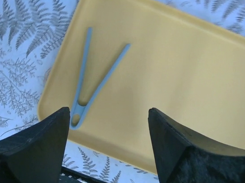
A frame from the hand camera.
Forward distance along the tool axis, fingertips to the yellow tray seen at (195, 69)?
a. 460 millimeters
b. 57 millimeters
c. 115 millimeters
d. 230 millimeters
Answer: c
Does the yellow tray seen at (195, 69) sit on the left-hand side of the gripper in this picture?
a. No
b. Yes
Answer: a
